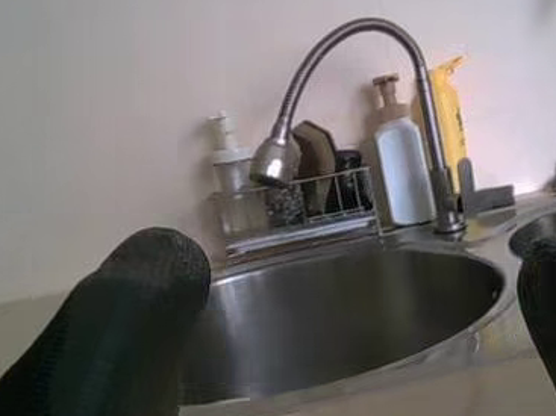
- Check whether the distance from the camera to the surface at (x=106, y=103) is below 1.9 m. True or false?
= true
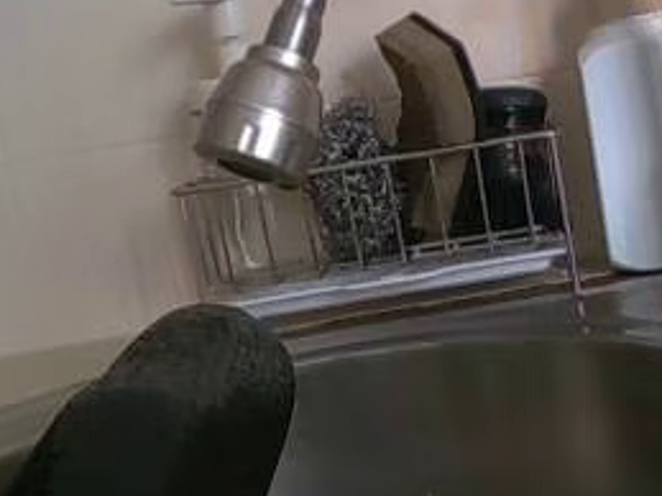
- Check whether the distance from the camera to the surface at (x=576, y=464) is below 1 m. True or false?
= true
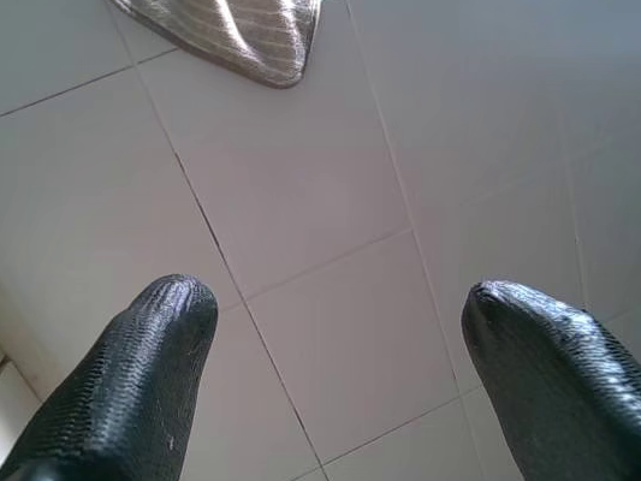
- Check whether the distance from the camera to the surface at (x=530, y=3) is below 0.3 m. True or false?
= false
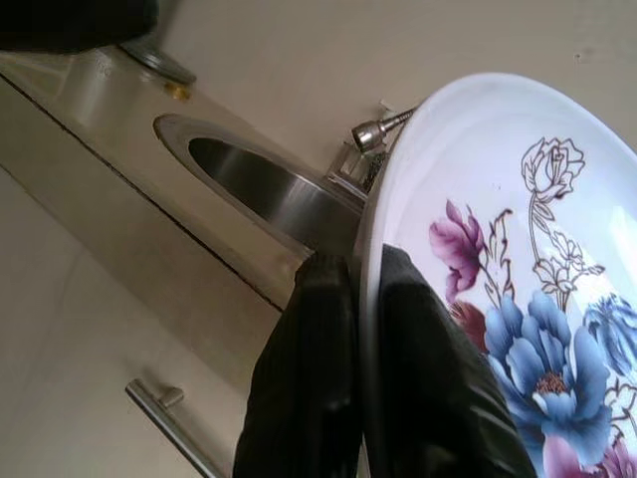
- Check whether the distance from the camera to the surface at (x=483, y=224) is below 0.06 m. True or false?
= false
